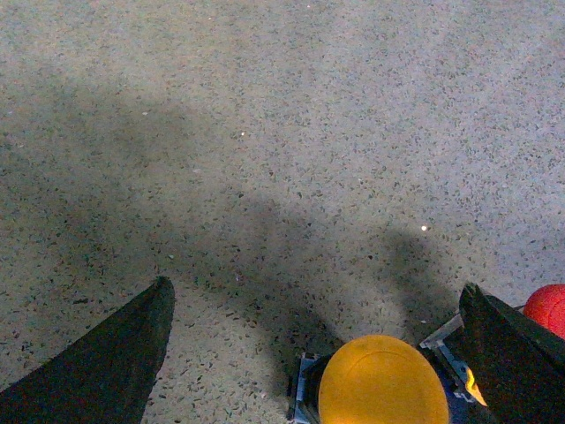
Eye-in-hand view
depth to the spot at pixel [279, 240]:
196 mm
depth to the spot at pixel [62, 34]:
260 mm
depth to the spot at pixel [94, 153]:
212 mm
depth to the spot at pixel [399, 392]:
96 mm
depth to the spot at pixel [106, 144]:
216 mm
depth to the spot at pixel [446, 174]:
229 mm
